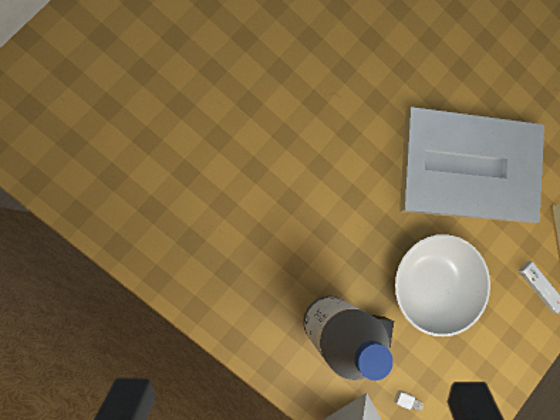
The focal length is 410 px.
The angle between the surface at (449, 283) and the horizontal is 2 deg.
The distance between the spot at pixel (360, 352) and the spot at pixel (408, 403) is 239mm.
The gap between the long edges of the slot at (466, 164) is 27mm.
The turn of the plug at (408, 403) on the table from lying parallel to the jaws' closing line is 23 deg.
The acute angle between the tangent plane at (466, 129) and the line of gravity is 90 deg.
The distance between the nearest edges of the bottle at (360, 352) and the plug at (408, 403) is 98mm.
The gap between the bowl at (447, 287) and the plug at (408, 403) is 87mm.
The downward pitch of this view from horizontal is 83 deg.
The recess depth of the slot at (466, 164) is 10mm.
